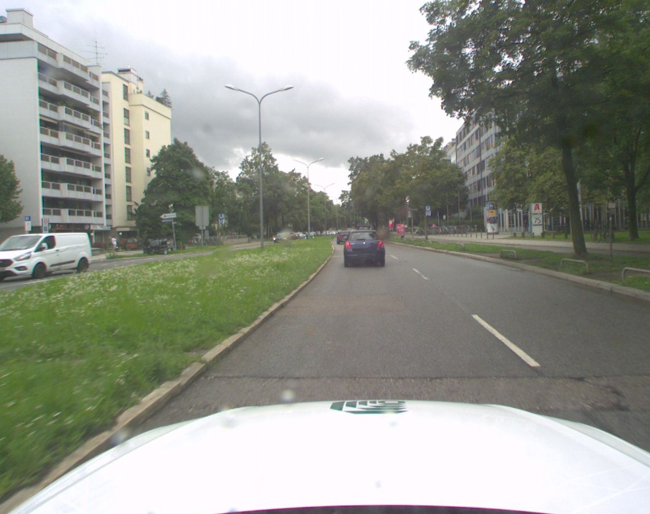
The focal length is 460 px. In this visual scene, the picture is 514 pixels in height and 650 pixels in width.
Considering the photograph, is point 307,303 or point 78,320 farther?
point 307,303

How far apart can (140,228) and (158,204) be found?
13.1 ft

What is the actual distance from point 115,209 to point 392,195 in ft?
134

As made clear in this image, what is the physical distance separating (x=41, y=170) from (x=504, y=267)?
169 feet

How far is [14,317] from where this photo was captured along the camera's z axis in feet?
25.7

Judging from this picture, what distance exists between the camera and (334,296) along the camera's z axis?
1069 centimetres

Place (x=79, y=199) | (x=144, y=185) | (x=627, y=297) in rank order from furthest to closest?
(x=144, y=185) → (x=79, y=199) → (x=627, y=297)

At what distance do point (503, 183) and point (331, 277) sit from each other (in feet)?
145

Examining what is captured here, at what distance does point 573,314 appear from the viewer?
25.1ft

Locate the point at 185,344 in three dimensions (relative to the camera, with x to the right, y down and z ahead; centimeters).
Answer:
(-166, 103, 580)

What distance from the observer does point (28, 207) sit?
162 ft

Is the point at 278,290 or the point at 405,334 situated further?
the point at 278,290

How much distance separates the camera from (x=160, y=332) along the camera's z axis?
21.0ft

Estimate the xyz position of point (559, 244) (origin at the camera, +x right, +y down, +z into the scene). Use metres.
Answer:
(13.38, -0.71, 25.03)

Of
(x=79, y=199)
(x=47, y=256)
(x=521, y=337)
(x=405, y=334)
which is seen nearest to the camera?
(x=521, y=337)

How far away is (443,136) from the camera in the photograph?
3810cm

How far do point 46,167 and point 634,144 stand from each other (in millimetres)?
53600

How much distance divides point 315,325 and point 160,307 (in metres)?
2.70

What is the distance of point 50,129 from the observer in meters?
53.2

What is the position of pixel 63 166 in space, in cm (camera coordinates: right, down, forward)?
(-2841, -987, 5218)

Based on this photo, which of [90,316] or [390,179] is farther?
[390,179]

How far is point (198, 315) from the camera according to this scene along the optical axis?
719 cm

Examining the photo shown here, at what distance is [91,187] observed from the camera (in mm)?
59733
